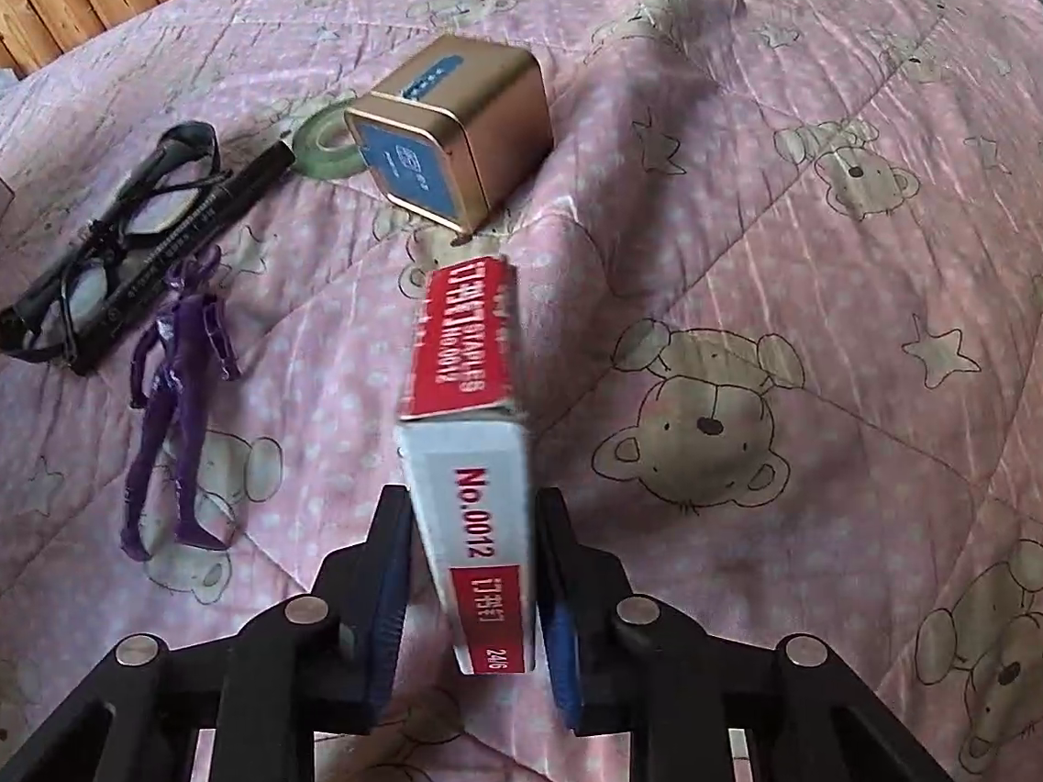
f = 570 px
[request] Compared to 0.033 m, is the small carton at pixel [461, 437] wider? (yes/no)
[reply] no
